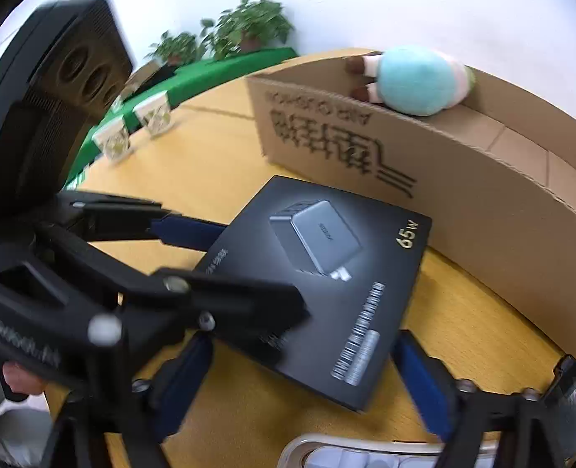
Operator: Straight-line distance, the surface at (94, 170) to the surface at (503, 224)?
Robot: The distance is about 0.618 m.
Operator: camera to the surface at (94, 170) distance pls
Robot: I'd estimate 0.410 m.
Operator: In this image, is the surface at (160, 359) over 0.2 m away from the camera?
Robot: no
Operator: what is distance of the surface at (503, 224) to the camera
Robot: 0.099 m from the camera.
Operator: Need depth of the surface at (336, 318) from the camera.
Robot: Close to 0.097 m.
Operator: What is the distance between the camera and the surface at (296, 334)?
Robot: 0.097 m or so.
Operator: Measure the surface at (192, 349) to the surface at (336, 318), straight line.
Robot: Just about 0.059 m.
